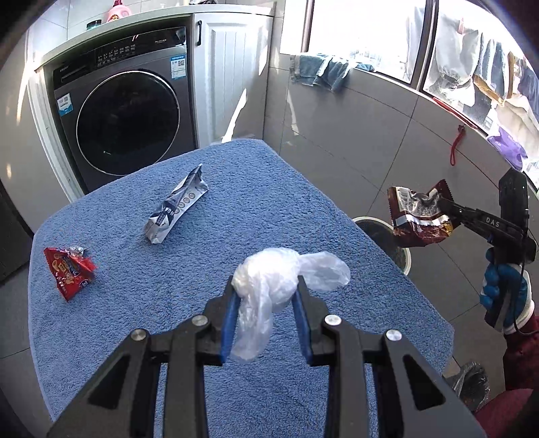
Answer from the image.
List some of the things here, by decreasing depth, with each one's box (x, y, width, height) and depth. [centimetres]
- white cabinet: [191, 12, 82, 136], 68.9 cm
- trash can: [352, 216, 59, 59], 63.8 cm
- blue cloth: [290, 54, 84, 38], 59.7 cm
- blue cloth: [29, 140, 424, 298], 33.2 cm
- silver snack wrapper: [144, 164, 64, 80], 23.5 cm

